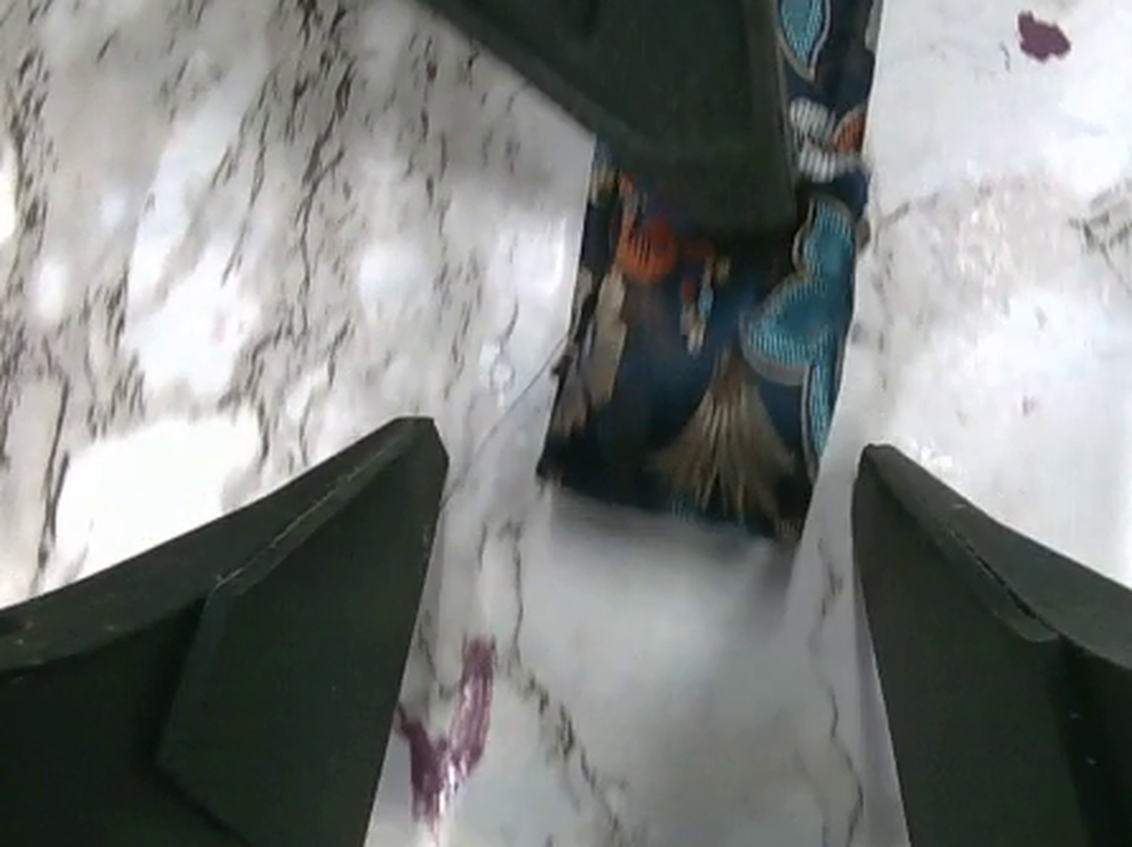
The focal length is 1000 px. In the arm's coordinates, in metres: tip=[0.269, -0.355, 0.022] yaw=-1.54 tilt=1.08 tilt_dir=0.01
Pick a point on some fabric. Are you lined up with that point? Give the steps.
Fabric: pixel (704, 348)
Where the gripper would land if lowered vertically: (636, 471)
Offset right in the picture ≈ 0.009 m
Offset up in the picture ≈ 0.015 m
Picture right, in the arm's axes = (cos(yaw), sin(yaw)) = (cos(-1.54), sin(-1.54)) = (0.031, -1.000)
Picture up, in the arm's axes = (-sin(yaw), cos(yaw)) = (1.000, 0.031)
Move = offset right × picture right + offset up × picture up = 0.009 × (0.031, -1.000) + 0.015 × (1.000, 0.031) = (0.015, -0.009) m
New position = tip + move = (0.269, -0.355) + (0.015, -0.009) = (0.284, -0.364) m
Length of the move = √(0.015² + (-0.009)²) = 0.017 m
Lined up (within 0.02 m)? 0.017 < 0.02, so yes
